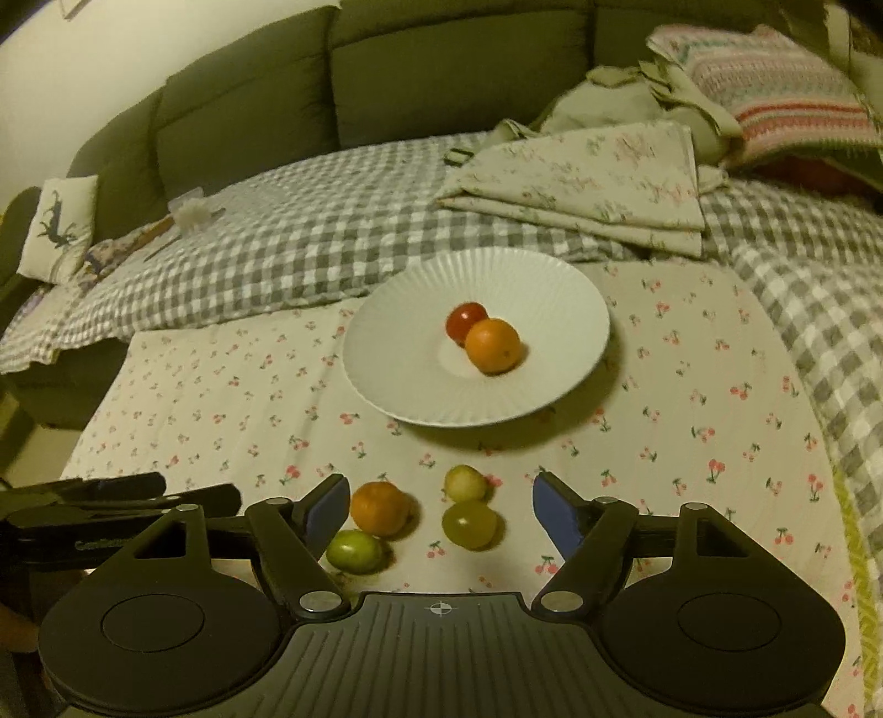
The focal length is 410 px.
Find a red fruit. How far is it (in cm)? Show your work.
Location: (464, 321)
Edge pixels: (450, 338), (479, 304)
Apparent size = √((479 - 450)² + (338 - 304)²) = 45 px
Actual size ≈ 3.7 cm
Distance from the camera = focal length · actual size / apparent size = 410 · 3.7 / 45 = 33.7 cm
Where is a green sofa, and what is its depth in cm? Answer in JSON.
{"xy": [387, 72], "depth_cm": 69.4}
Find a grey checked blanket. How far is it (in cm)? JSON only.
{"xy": [276, 249], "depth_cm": 46.2}
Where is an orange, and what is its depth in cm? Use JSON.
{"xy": [493, 346], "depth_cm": 30.4}
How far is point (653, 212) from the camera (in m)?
0.369
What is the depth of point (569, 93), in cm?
59.2
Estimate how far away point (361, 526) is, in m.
0.241
